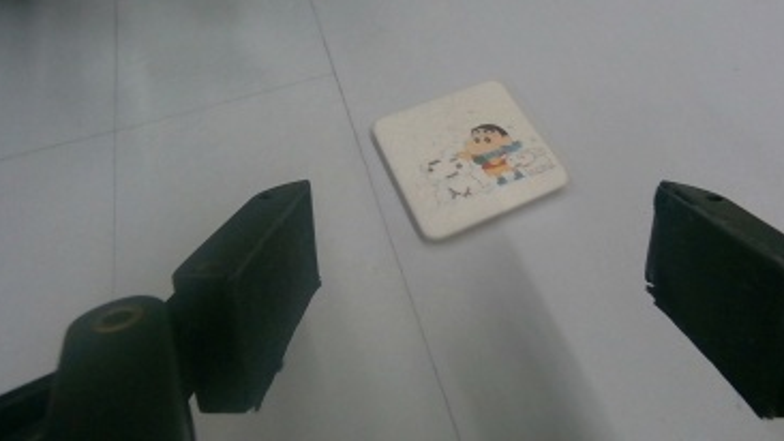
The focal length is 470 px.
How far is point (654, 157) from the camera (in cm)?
17.7
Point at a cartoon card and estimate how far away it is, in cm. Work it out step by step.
Position in the image: (470, 161)
Edges: (398, 185), (531, 126)
Size in pixels = sqrt((531 - 398)^2 + (185 - 126)^2) = 145 px
Real size ≈ 5.6 cm
Depth = focal length * real size / size in pixels = 470 * 5.6 / 145 = 18.2 cm
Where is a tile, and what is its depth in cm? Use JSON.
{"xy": [52, 185], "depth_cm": 17.3}
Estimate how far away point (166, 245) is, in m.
0.160
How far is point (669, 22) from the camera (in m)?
0.218
